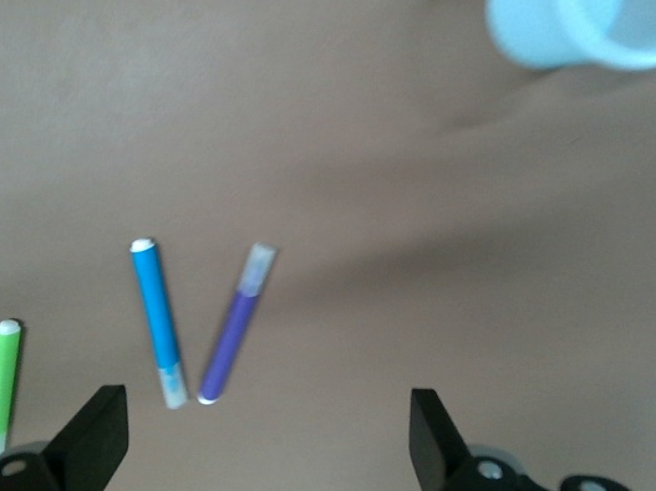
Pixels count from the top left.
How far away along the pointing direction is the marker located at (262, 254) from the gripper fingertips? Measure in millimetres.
179 mm.
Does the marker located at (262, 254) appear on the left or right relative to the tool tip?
Left.
